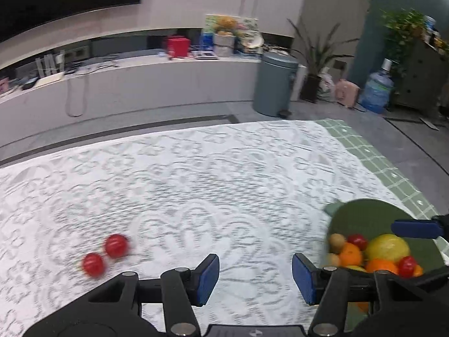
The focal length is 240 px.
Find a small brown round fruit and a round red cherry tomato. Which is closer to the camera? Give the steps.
Small brown round fruit: at (335, 240), depth: about 28.8 cm
Round red cherry tomato: at (116, 244), depth: about 26.2 cm
Comparison: 26.2 < 28.8
Closer to the camera: round red cherry tomato
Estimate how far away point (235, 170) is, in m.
0.432
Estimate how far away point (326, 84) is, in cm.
184.8
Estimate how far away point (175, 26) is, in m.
1.242
